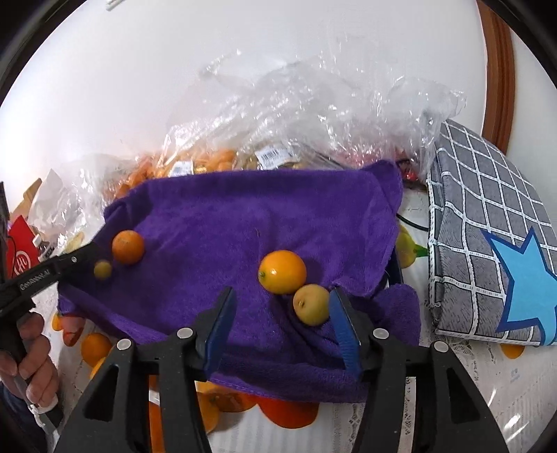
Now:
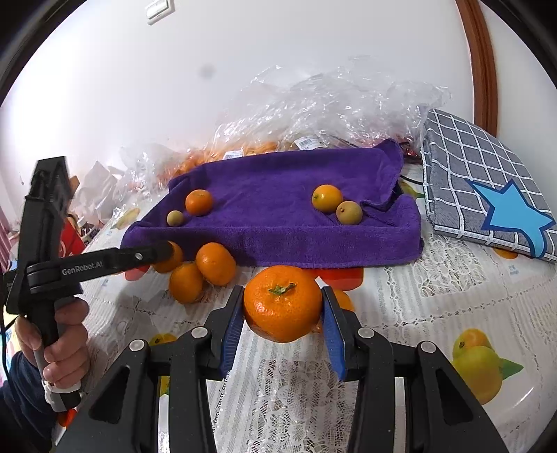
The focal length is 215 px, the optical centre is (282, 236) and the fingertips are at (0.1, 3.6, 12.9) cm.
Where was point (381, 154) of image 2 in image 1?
[372, 184]
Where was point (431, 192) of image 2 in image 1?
[440, 261]
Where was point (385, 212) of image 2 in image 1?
[369, 306]
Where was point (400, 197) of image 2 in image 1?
[397, 290]
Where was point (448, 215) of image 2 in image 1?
[459, 314]
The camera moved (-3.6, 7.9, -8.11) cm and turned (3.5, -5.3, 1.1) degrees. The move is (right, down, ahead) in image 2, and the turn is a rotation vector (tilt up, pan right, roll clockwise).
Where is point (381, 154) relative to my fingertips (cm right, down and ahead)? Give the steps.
Match in image 1: (372, 184)
Lens distortion: too large to triangulate
Depth ≈ 28.0 cm
Right of the camera ≈ 14.8 cm
Down from the camera ≈ -12.3 cm
From the fingertips = (right, down, depth) − fingertips = (14.8, -12.3, 28.0) − (0.1, 3.6, 12.9) = (14.7, -15.9, 15.1) cm
Would closing now pinch that exact spot? no
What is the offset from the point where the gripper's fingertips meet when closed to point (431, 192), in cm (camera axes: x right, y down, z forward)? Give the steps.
Match in image 1: (440, 261)
Lens distortion: too large to triangulate
Depth ≈ 21.1 cm
Right of the camera ≈ 18.1 cm
Down from the camera ≈ -5.3 cm
From the fingertips = (right, down, depth) − fingertips = (18.1, -5.3, 21.1) − (0.1, 3.6, 12.9) = (18.0, -8.9, 8.2) cm
Would closing now pinch that exact spot? no
